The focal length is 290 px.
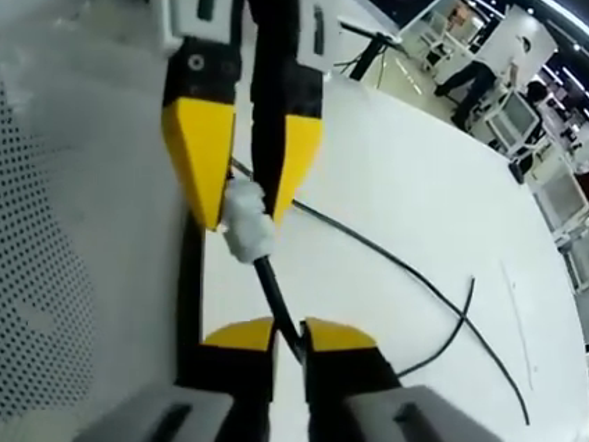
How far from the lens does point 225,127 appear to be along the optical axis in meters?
0.095

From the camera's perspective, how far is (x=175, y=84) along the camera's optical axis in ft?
0.274

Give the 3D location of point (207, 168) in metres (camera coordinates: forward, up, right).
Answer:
(0.096, 0.017, -0.030)

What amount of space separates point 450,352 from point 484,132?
3542mm

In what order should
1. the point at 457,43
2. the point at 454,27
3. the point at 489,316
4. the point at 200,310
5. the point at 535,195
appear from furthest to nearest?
the point at 454,27 > the point at 457,43 > the point at 535,195 > the point at 489,316 > the point at 200,310

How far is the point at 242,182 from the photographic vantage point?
0.371ft

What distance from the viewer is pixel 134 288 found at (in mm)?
222

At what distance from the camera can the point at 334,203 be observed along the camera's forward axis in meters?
0.374

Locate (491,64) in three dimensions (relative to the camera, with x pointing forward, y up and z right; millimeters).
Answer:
(2656, 1877, 2483)

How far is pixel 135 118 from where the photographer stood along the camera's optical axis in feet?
1.001

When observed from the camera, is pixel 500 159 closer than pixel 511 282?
No

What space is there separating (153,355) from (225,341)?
0.160 meters

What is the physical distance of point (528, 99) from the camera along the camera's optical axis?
6.325 ft

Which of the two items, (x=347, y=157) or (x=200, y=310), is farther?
(x=347, y=157)

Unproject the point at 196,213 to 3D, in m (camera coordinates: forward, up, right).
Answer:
(0.105, 0.002, -0.036)

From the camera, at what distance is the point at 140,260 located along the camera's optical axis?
236mm

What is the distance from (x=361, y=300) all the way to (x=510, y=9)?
6.003 meters

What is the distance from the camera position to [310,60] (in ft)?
0.364

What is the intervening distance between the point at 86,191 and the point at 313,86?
249 mm

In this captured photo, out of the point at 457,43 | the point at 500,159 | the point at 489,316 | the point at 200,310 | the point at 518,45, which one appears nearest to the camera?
the point at 200,310

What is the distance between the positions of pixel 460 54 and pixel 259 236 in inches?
187.99

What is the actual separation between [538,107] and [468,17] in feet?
10.884

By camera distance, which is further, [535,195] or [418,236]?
[535,195]
